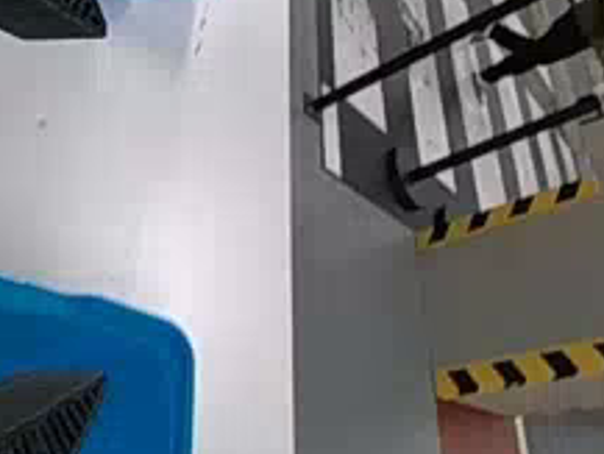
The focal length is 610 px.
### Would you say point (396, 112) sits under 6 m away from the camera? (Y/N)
Y

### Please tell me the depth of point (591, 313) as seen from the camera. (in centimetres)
208.8 cm

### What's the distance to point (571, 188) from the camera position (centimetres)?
229.0 cm

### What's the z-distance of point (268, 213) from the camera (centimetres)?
59.8 cm

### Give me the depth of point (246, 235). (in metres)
0.561 m

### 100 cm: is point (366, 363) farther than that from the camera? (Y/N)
Y

